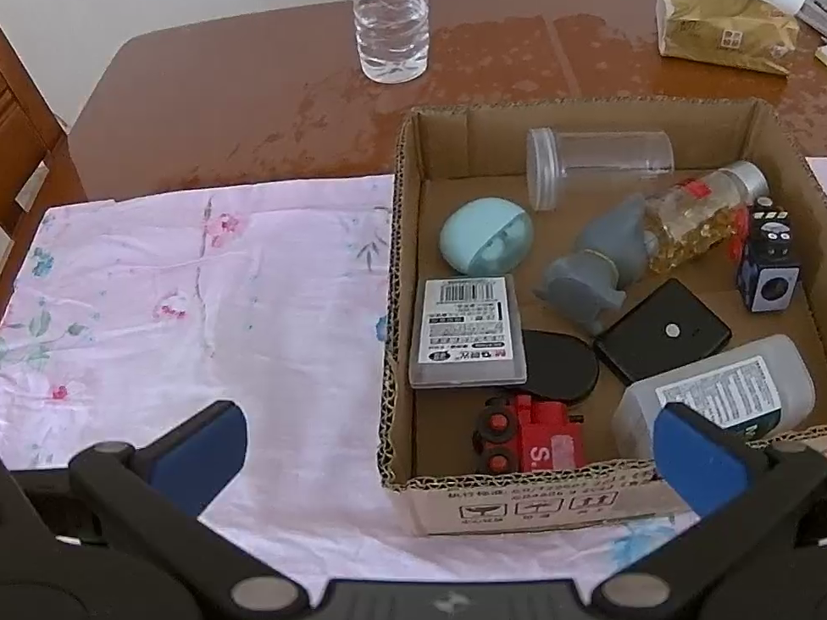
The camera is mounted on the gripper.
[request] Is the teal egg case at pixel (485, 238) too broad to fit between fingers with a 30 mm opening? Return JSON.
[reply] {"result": true}
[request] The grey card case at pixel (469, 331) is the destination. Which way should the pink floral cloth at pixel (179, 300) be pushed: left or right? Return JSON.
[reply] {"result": "right"}
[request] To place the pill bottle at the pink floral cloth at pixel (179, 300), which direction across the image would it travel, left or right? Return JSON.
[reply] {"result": "left"}
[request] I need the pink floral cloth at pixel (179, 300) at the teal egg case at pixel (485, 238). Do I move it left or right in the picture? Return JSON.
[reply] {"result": "right"}
